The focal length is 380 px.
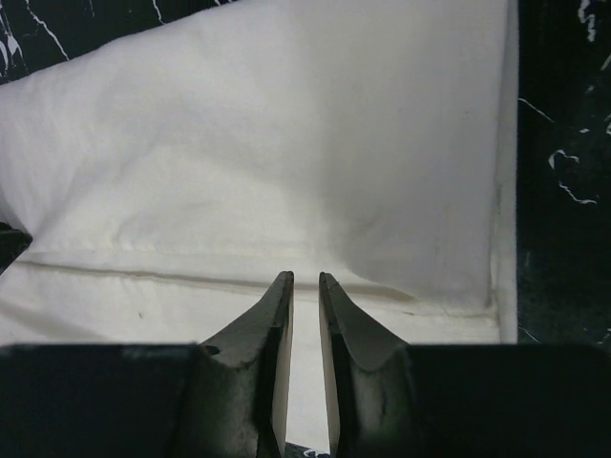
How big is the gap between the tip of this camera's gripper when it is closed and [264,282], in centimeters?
5.5

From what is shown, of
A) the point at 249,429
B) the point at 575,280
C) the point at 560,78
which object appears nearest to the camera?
the point at 249,429

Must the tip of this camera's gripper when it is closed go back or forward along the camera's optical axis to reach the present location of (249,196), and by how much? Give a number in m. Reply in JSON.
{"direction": "forward", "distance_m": 0.028}

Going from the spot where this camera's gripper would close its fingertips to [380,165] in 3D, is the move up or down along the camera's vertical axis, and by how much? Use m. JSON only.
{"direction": "up", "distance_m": 0.046}

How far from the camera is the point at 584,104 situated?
0.386 feet

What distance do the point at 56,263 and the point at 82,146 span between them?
11.7 cm

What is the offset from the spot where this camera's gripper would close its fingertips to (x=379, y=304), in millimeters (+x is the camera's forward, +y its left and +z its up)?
(27, -35, -14)

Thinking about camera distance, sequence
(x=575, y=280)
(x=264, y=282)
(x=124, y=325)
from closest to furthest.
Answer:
(x=575, y=280) → (x=264, y=282) → (x=124, y=325)

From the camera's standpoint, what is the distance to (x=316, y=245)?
175 millimetres

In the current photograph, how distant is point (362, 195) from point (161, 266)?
13.6cm

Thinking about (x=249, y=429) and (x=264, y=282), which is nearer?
(x=249, y=429)

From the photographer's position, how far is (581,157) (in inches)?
4.88

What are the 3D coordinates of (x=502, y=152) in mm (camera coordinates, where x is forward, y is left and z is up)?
(132, -68, 29)

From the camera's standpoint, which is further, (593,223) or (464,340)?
(464,340)

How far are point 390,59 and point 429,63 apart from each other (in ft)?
0.044

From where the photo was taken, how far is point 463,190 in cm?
13.5

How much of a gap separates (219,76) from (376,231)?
94mm

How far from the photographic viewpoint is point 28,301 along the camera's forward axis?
30.8 centimetres

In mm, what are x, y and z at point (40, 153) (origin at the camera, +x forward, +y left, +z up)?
(225, 163, 49)

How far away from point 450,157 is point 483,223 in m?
0.027

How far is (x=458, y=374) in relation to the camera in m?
0.033

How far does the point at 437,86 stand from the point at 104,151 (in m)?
0.170

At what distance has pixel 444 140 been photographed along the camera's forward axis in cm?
13.1

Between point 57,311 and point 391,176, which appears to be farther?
point 57,311

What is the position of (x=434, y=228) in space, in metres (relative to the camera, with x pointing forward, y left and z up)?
(0.145, -0.049, 0.002)

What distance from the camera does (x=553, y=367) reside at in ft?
0.108

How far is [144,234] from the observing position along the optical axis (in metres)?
0.216
